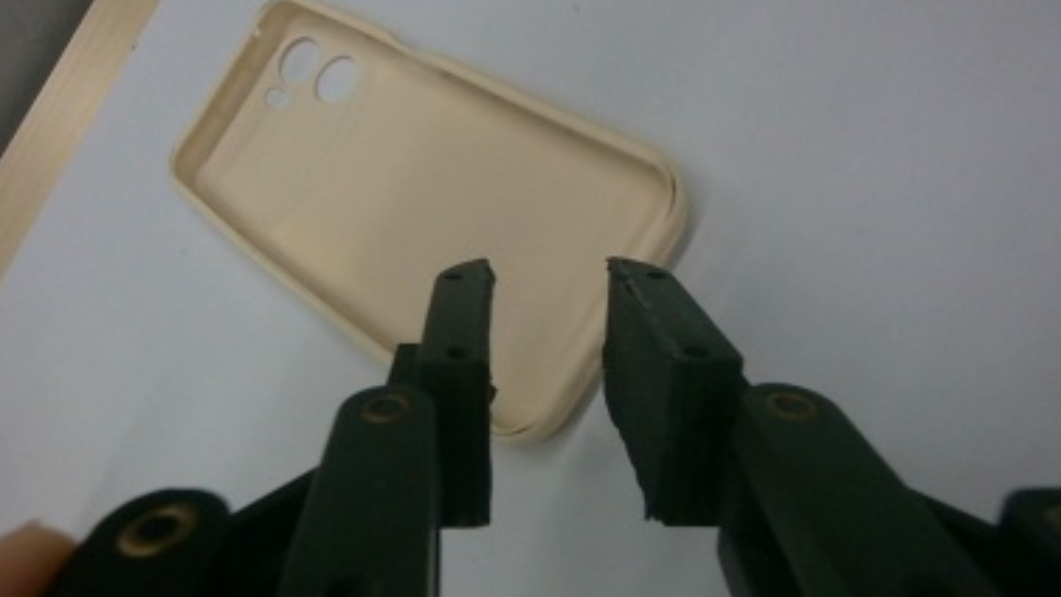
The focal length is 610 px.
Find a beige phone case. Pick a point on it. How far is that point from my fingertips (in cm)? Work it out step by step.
Where the fingertips would meet: at (551, 308), depth ~ 11.4 cm
Beige phone case: at (378, 167), depth ~ 18.9 cm
Forward = object depth - fingertip depth = 18.9 - 11.4 = 7.5 cm
Right of the fingertips ~ -4.7 cm
Down from the fingertips ~ -3.9 cm
Distance = sqrt(forward**2 + right**2 + down**2) = sqrt(7.5**2 + (-4.7)**2 + (-3.9)**2) = 9.7 cm
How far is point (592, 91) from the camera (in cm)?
16.9
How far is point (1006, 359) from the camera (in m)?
0.118
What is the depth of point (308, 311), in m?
0.187
